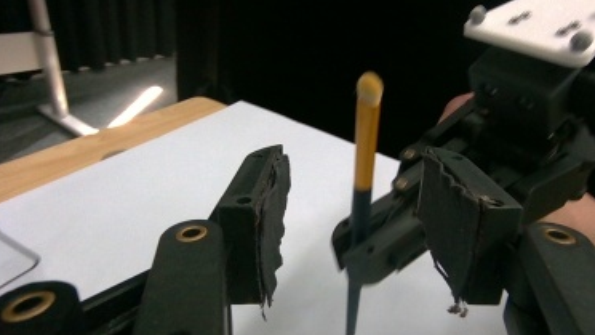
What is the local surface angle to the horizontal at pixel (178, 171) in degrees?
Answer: 0
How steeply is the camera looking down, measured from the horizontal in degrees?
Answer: 32
